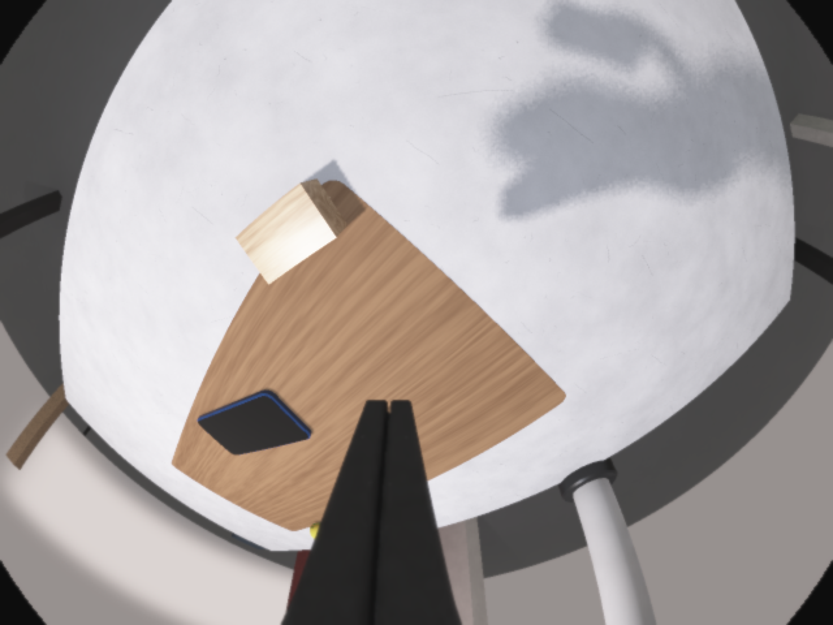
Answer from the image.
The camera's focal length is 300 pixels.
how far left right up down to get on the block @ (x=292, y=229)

Left: 2.5in / up: 1.2in.

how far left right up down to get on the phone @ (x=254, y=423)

Left: 6.5in / down: 6.7in.

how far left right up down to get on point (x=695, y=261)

Right: 10.3in / up: 0.5in.

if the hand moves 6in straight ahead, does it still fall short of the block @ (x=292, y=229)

No.

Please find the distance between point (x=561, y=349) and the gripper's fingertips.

7.7in.

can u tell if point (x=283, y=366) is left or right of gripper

Left.

